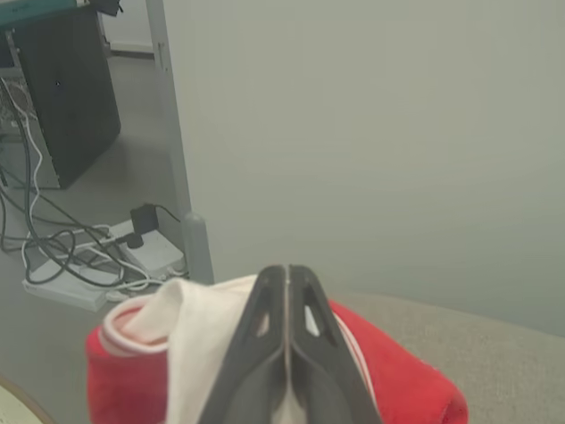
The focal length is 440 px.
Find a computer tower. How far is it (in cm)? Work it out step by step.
Location: (42, 50)
Endpoints: (21, 21), (64, 187)
Apparent span = √((64 - 21)² + (187 - 21)²) = 171 px
Real span ≈ 47.2 cm
Depth = focal length · real span / apparent span = 440 · 47.2 / 171 = 121.5 cm
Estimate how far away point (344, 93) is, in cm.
54.0
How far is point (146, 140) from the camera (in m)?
1.748
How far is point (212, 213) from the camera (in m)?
0.727
